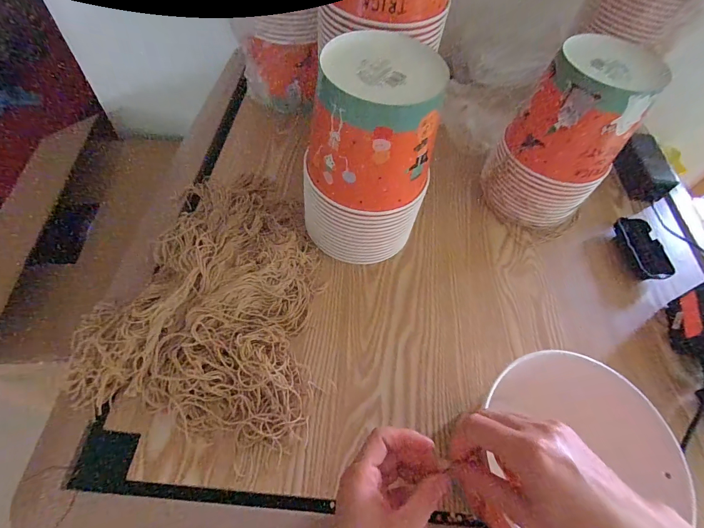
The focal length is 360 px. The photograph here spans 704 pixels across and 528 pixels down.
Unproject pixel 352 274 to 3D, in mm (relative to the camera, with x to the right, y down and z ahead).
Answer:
(1, 15, 502)

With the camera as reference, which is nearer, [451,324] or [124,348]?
[124,348]

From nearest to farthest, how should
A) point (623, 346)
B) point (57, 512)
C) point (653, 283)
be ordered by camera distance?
1. point (57, 512)
2. point (623, 346)
3. point (653, 283)

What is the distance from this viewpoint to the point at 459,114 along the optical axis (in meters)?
0.699

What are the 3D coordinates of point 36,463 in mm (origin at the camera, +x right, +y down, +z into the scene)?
(-311, 197, 351)

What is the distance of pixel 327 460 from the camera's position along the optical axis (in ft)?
1.240

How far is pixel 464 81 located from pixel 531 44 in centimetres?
12.8

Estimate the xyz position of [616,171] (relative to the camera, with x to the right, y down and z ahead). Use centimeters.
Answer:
(48.1, -16.7, 64.6)

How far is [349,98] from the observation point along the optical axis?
32.8 centimetres

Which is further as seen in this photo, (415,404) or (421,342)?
(421,342)

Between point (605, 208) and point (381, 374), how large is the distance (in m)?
0.483

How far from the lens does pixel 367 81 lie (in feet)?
1.160

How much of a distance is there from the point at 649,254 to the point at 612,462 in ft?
1.159

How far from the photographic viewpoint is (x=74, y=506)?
337mm

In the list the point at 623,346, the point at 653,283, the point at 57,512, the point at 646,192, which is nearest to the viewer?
the point at 57,512

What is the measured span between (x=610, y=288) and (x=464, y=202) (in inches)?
9.63

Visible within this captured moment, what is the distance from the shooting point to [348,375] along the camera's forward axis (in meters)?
0.426

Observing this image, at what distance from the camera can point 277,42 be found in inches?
22.08

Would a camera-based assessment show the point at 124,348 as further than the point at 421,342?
No

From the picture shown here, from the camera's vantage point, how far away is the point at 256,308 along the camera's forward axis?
1.406ft

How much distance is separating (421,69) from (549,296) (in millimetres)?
354

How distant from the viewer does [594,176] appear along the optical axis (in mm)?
501

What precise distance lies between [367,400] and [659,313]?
1.421 ft
